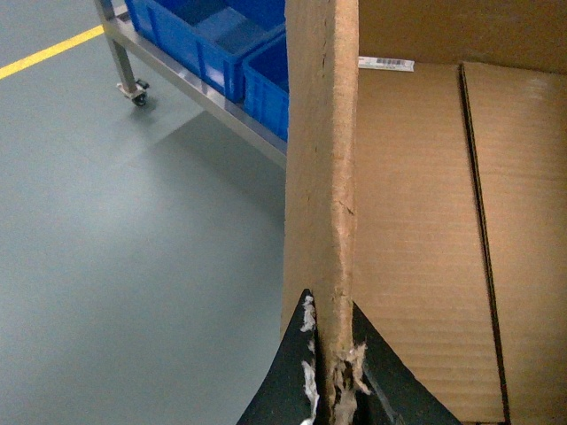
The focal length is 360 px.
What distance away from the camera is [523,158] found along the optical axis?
294mm

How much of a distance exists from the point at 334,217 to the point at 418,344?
0.209 m

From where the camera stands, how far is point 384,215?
27.3 cm

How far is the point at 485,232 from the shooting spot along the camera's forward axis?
0.273 metres

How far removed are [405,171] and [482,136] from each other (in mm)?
75

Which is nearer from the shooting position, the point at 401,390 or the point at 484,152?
the point at 401,390

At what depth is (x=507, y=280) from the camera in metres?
0.261

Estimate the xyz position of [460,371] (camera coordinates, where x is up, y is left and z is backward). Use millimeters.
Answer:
(-102, -115, -242)

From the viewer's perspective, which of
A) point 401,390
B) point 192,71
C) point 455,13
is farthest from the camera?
point 192,71

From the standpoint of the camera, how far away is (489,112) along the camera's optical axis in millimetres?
303

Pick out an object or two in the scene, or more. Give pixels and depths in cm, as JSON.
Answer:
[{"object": "caster", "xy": [139, 99], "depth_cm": 143.9}, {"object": "white label strip", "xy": [385, 62], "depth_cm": 31.6}]

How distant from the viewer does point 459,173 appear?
289 mm

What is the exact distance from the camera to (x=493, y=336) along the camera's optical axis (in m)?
0.251

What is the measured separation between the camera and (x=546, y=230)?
10.88 inches

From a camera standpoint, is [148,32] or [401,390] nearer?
[401,390]

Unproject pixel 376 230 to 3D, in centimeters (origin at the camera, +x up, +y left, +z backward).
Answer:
(-0.7, -6.4, -26.9)

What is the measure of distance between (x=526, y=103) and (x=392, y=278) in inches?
8.02

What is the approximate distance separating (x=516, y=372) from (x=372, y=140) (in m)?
0.197
